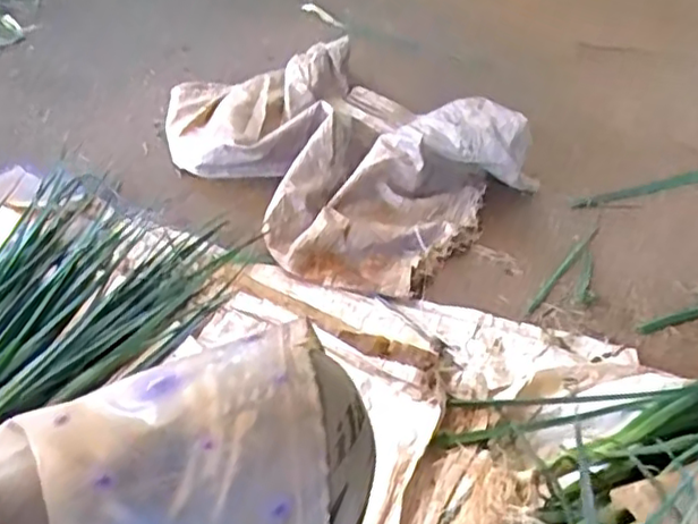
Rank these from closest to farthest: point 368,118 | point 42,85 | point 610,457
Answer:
point 610,457 < point 368,118 < point 42,85

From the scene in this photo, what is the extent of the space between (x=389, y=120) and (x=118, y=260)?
0.466 meters

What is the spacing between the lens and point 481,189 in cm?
103.7

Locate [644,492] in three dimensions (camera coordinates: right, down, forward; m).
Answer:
(0.251, 0.196, 0.613)

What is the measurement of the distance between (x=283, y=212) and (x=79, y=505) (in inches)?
29.53

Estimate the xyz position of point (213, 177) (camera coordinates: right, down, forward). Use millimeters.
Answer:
(-217, -135, 1126)

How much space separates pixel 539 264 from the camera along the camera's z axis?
1.019 metres

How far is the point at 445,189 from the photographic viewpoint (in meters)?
1.038

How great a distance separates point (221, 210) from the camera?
1.069 meters

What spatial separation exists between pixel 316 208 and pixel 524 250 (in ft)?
1.003

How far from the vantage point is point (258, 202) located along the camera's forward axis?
1.059 meters

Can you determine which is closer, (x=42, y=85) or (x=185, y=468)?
(x=185, y=468)

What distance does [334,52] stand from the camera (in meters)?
1.237

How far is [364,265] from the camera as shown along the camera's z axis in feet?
3.266

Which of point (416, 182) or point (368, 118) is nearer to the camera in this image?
point (416, 182)

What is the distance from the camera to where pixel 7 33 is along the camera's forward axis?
4.826ft

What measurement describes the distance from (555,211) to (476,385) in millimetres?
376

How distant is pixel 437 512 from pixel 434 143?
0.518 meters

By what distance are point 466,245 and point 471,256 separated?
0.018 m

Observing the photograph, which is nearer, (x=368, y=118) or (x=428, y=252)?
(x=428, y=252)

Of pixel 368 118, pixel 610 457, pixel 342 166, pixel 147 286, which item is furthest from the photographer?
pixel 368 118

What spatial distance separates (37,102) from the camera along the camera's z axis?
4.315ft

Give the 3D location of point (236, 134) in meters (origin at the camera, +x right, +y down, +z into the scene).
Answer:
(-0.185, -0.209, 1.155)
